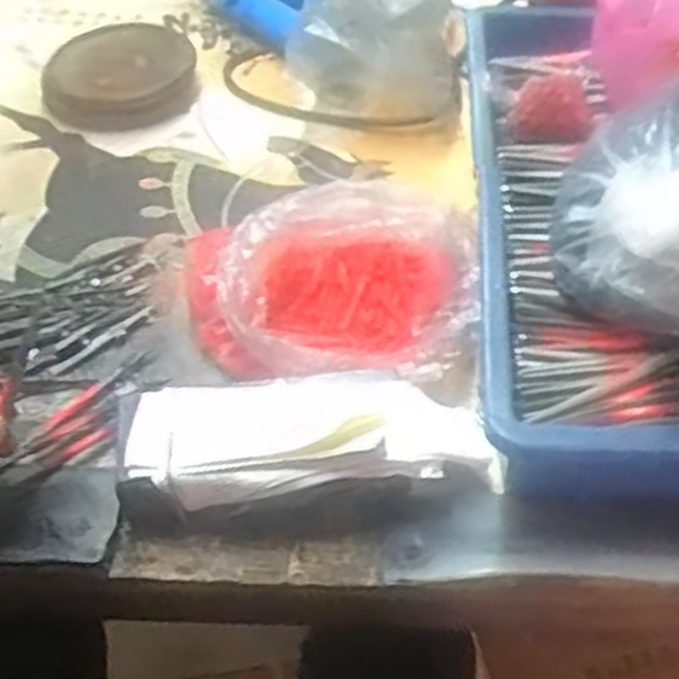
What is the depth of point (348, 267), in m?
0.508
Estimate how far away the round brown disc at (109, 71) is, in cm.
74.5
